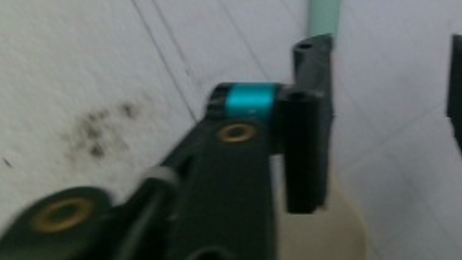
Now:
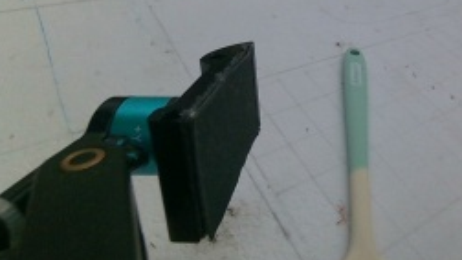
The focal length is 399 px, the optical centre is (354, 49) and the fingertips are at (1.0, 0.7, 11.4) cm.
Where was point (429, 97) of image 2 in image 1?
out of view
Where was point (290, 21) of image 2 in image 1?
out of view
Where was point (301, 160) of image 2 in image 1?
[240, 30]
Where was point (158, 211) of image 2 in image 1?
[21, 113]
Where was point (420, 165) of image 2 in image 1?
[417, 33]
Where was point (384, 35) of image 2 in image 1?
out of view
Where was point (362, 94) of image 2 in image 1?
out of view
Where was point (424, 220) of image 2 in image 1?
[412, 115]
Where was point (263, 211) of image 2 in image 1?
[175, 108]
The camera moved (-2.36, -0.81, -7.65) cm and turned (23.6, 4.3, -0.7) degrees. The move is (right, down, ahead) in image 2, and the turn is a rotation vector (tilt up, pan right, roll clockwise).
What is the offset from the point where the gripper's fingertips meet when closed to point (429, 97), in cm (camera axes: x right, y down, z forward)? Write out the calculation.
Match in image 1: out of view, so can't triangulate
Depth by eye ≈ 26.5 cm
Right of the camera = (x - centre x) × depth / focal length = (429 - 354) × 26.5 / 399 = 5.0 cm
Down from the camera = (y - centre y) × depth / focal length = (97 - 49) × 26.5 / 399 = 3.2 cm
Offset = (right, down, depth) - fingertips = (5.0, 3.2, 26.5) - (1.0, 0.7, 11.4) = (4.0, 2.5, 15.1) cm
Between the fingers? no
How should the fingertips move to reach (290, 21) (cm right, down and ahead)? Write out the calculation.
Match in image 1: out of view, so can't triangulate
Depth by eye ≈ 31.1 cm
Right of the camera = (x - centre x) × depth / focal length = (290 - 354) × 31.1 / 399 = -5.0 cm
Down from the camera = (y - centre y) × depth / focal length = (21 - 49) × 31.1 / 399 = -2.2 cm
Offset = (right, down, depth) - fingertips = (-5.0, -2.2, 31.1) - (1.0, 0.7, 11.4) = (-6.0, -2.9, 19.7) cm
Between the fingers? no
